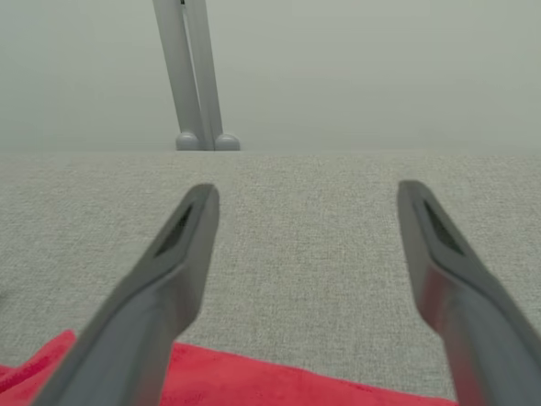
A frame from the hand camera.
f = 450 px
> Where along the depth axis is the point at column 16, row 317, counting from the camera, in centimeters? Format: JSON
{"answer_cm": 27.2}
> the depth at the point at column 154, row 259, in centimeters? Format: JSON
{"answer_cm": 8.7}
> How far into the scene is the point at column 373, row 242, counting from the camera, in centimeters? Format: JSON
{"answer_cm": 30.7}
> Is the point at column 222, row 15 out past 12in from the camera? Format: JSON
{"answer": true}
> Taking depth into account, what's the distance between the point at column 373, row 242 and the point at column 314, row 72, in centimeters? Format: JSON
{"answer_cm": 41.8}
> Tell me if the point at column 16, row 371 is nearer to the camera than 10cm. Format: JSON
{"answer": false}
